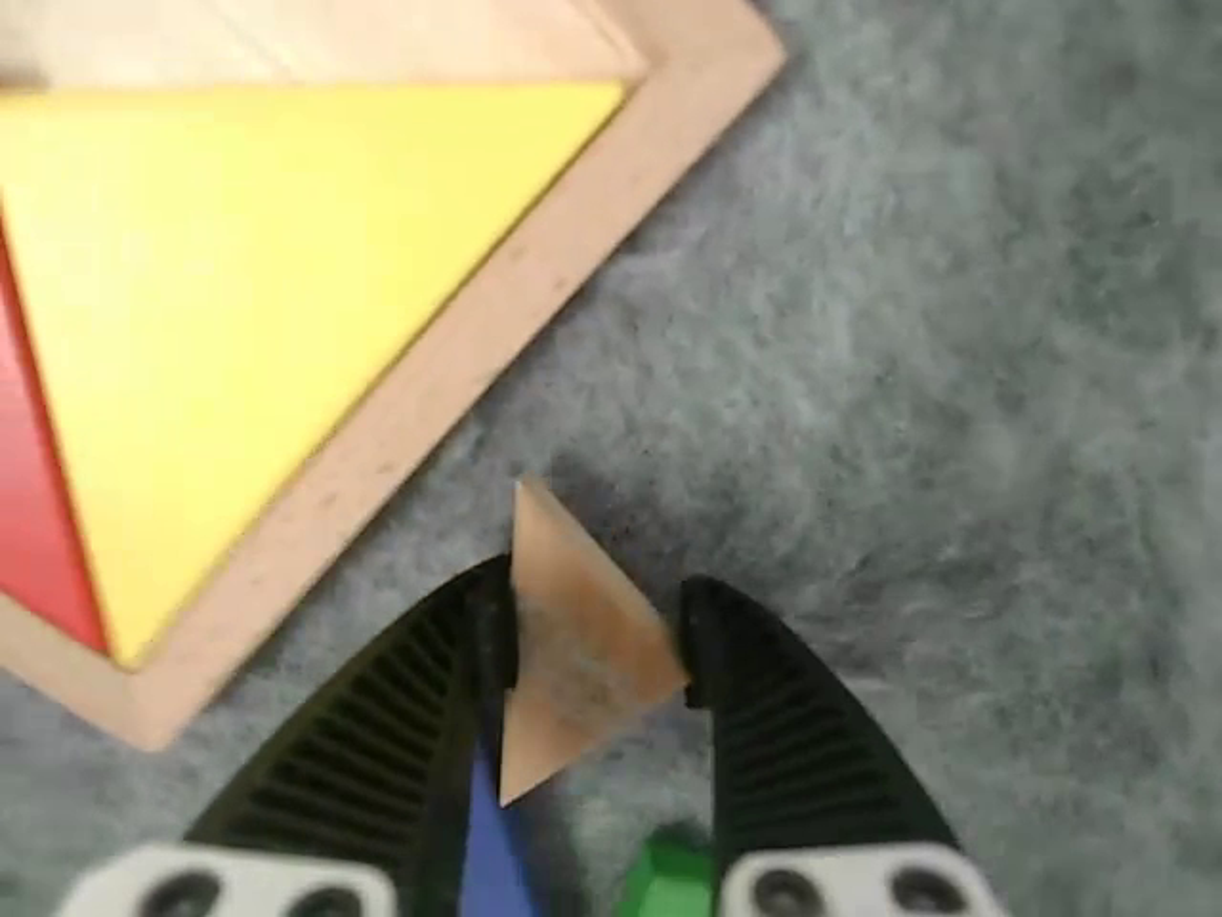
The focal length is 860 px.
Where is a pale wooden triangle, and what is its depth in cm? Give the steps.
Location: (600, 663)
Edge pixels: (519, 641), (673, 649)
Apparent size = sqrt((673 - 519)**2 + (649 - 641)**2) = 154 px
Actual size ~ 2.2 cm
Distance = focal length * actual size / apparent size = 860 * 2.2 / 154 = 12.3 cm
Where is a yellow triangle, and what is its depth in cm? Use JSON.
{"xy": [231, 253], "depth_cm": 12.0}
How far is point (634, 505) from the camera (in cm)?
13.8
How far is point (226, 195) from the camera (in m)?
0.12
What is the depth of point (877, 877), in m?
0.07
